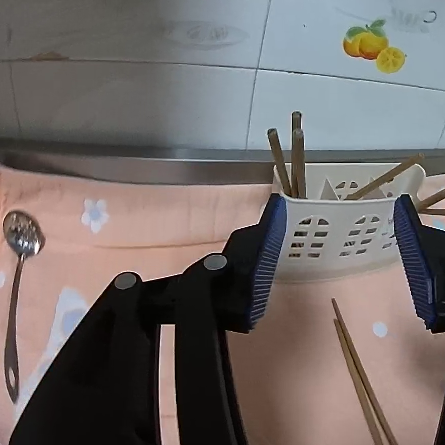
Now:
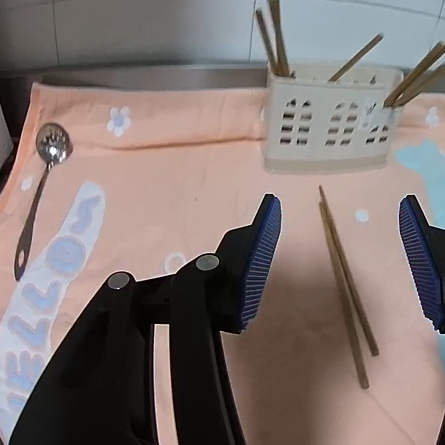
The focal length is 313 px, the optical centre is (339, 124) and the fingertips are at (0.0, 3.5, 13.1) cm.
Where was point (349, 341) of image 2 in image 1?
out of view
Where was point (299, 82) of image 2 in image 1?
[315, 202]
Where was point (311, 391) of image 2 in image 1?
out of view
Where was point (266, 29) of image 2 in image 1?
[281, 149]
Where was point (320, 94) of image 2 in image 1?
[338, 211]
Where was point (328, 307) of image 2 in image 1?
[355, 440]
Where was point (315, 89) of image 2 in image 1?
[334, 207]
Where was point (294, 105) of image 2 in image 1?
[308, 223]
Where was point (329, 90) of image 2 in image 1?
[350, 207]
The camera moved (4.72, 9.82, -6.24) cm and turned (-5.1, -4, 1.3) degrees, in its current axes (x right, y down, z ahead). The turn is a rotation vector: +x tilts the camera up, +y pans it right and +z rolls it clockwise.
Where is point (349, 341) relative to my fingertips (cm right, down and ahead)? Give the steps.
In image 1: out of view, so can't triangulate
Estimated depth ≈ 23.8 cm
Right of the camera ≈ 0.9 cm
Down from the camera ≈ 20.1 cm
From the fingertips = (right, down, depth) - fingertips = (0.9, 20.1, 23.8) - (0.0, 3.5, 13.1) = (0.9, 16.6, 10.7) cm
Would the fingertips close on that exact spot? no
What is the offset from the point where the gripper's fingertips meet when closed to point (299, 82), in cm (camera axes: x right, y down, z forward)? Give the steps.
In image 1: (315, 202)
Lens distortion: small
Corrected for the turn = (315, 202) rotated by (5.1, 4, -1.3) degrees = (339, 173)
Parallax in y = 173 - 82 = 91 px
Pixels from centre = 173 - 124 = 49 px
Depth = (focal length · move down - pixels from centre · move ahead) / parallax = (313 · 9.82 - 49 · (-6.24)) / 91 = (3073.66 - (-305.76)) / 91 = 3379.42 / 91 = 37.1 cm
Right of the camera ≈ -4.9 cm
Down from the camera ≈ -5.0 cm
From the fingertips = (right, down, depth) - fingertips = (-4.9, -5.0, 37.1) - (0.0, 3.5, 13.1) = (-4.9, -8.5, 24.0) cm
Would the fingertips close on that exact spot? no
